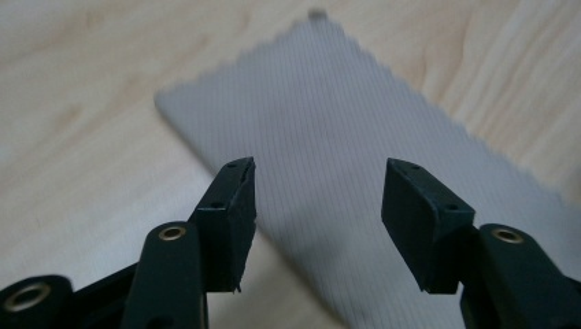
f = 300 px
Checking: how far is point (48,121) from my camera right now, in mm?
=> 158 millimeters
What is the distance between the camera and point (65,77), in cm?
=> 17.1 centimeters
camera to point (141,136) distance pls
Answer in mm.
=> 157 millimeters
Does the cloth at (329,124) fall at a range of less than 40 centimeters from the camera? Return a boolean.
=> True
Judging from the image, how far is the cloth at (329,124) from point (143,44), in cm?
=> 12.6 centimeters
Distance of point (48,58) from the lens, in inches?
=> 6.9 inches
